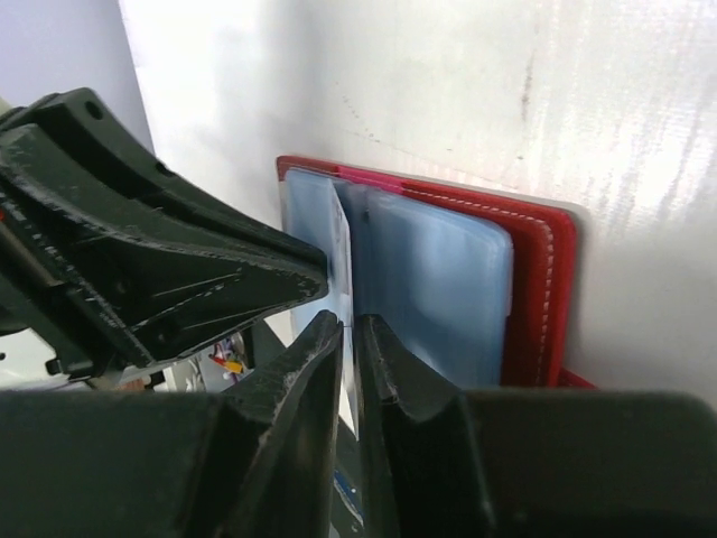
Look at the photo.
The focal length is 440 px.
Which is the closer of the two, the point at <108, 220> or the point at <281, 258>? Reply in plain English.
The point at <108, 220>, it seems.

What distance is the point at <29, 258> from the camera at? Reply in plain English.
Approximately 5.9 inches.

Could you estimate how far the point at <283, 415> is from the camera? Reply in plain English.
I'd estimate 2.4 inches.

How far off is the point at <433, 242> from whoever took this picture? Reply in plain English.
Looks like 5.1 inches.

